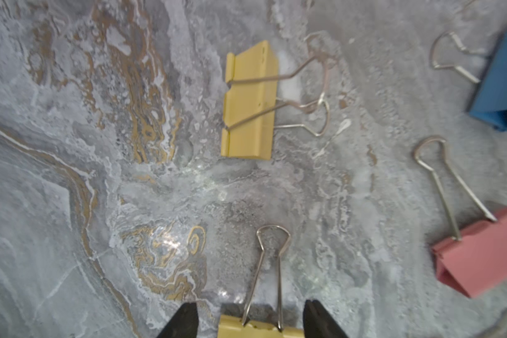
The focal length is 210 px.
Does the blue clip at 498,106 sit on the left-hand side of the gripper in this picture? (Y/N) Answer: N
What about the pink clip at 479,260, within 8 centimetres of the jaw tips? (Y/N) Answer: N
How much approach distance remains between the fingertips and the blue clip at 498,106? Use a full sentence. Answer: Along the gripper's pointing direction, the blue clip at 498,106 lies ahead of the fingertips by 5.5 centimetres.
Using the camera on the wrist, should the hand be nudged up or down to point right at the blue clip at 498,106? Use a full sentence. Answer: Judging by the wrist camera, the tool tip reaches alignment with the blue clip at 498,106 by moving up.
